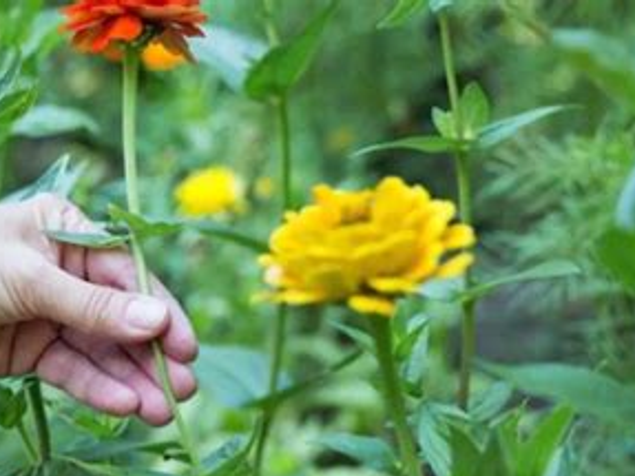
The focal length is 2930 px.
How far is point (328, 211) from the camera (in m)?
1.008
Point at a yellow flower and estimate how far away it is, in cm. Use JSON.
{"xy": [366, 246], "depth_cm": 98.7}
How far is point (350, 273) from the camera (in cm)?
99.4
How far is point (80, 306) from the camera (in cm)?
126.7
